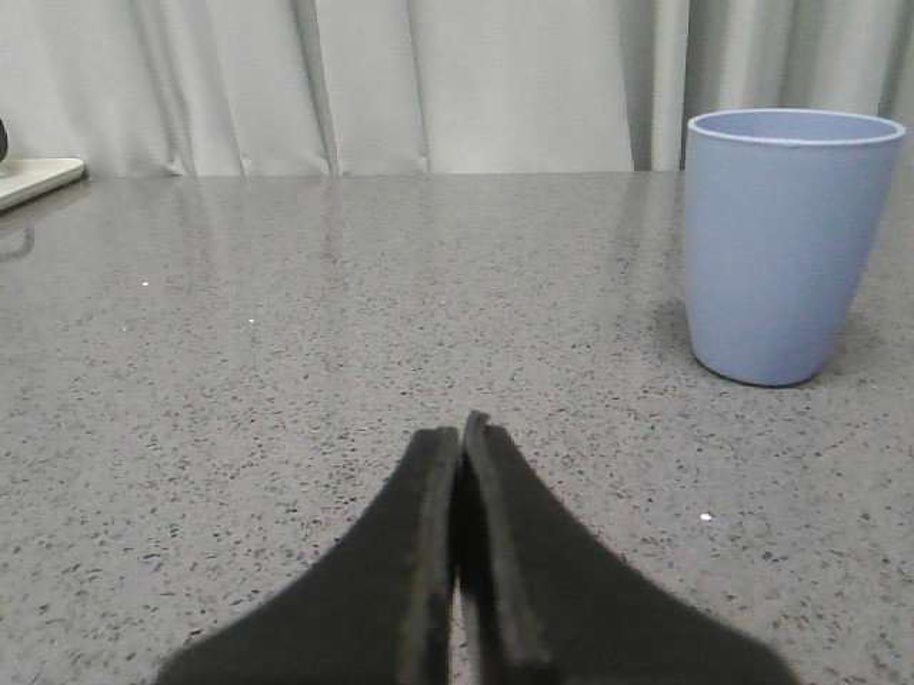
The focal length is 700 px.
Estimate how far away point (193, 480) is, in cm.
25.1
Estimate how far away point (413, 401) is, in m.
0.295
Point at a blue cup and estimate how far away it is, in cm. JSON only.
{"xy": [786, 184], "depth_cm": 24.9}
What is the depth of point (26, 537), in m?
0.227
